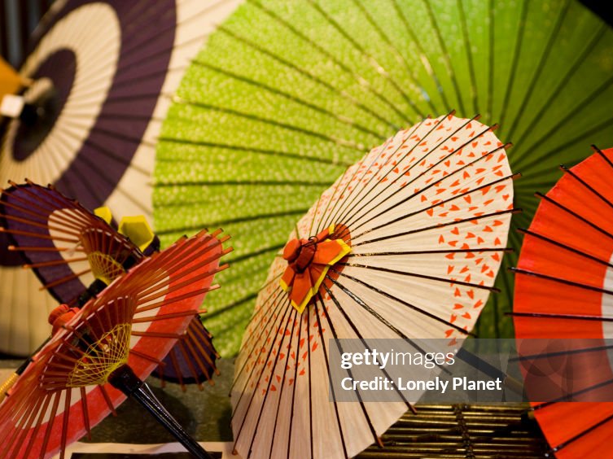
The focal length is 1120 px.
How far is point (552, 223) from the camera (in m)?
0.900
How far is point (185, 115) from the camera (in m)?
1.215
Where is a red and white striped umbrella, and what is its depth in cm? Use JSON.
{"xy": [370, 289], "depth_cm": 93.0}
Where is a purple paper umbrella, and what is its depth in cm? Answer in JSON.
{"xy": [89, 264], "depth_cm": 114.1}
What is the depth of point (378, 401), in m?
0.904
